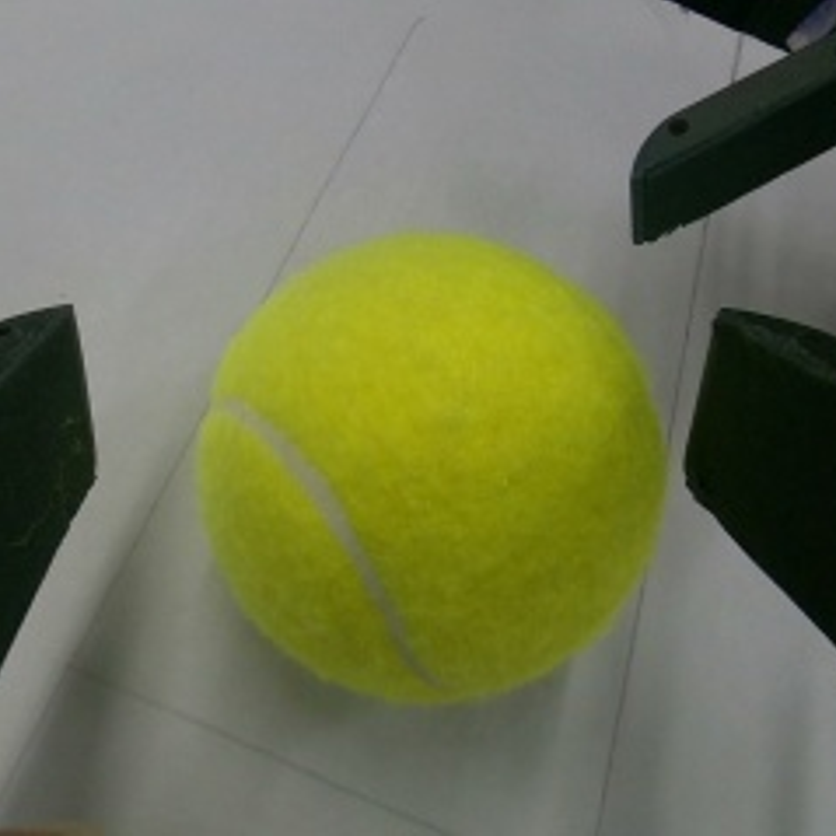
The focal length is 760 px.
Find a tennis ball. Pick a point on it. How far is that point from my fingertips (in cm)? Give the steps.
Where the fingertips would meet: pixel (375, 383), depth: about 10.8 cm
Tennis ball: pixel (431, 477), depth: about 8.1 cm
Ahead = object depth - fingertip depth = 8.1 - 10.8 = -2.7 cm
Right of the fingertips: about 0.5 cm
Down from the fingertips: about 1.1 cm
Distance = sqrt(ahead^2 + right^2 + down^2) = sqrt((-2.7)^2 + 0.5^2 + 1.1^2) = 3.0 cm
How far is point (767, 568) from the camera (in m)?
0.09
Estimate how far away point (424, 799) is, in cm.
12.4
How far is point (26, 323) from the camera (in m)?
0.09
